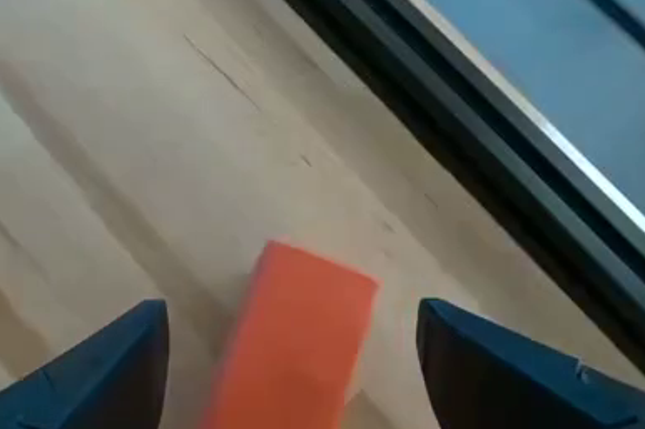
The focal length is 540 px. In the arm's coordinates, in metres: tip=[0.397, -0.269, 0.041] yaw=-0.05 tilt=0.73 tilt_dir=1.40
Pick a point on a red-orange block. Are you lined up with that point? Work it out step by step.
Red-orange block: pixel (288, 369)
Spot straight below the gripper: (287, 334)
Offset right in the image: about 0.000 m
Offset up in the image: about -0.008 m
Image right, in the arm's axes = (cos(yaw), sin(yaw)) = (cos(-0.05), sin(-0.05)) = (0.999, -0.050)
Image up, in the arm's axes = (-sin(yaw), cos(yaw)) = (0.050, 0.999)
Move = offset right * image right + offset up * image up = 0.000 * (0.999, -0.050) + (-0.008) * (0.050, 0.999) = (0.000, -0.008) m
New position = tip + move = (0.397, -0.269) + (0.000, -0.008) = (0.397, -0.277) m
Distance to move = sqrt(0.000^2 + (-0.008)^2) = 0.008 m
Lined up (within 0.02 m)? 0.008 < 0.02, so yes
